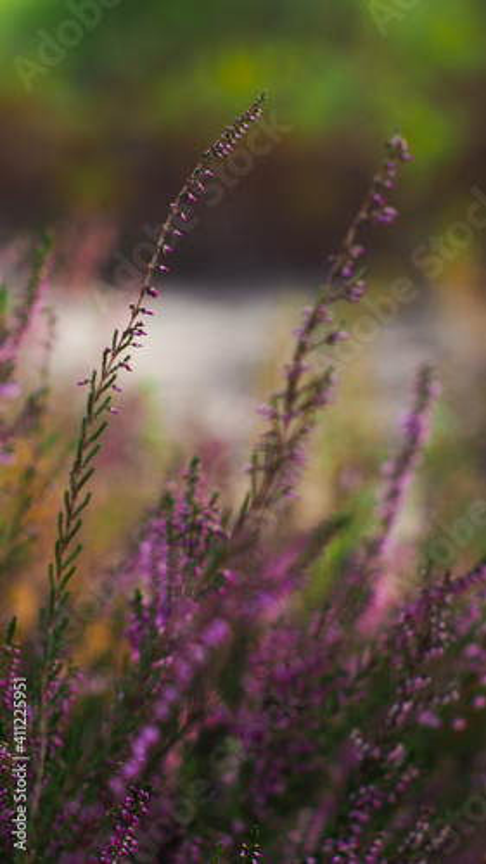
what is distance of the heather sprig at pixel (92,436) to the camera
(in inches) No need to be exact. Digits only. 12
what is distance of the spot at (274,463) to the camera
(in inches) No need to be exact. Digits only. 13
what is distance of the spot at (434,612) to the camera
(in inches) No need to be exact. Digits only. 15
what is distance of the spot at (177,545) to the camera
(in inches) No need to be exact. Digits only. 14
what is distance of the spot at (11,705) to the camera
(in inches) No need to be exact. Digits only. 13
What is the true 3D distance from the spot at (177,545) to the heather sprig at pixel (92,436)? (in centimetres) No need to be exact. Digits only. 8
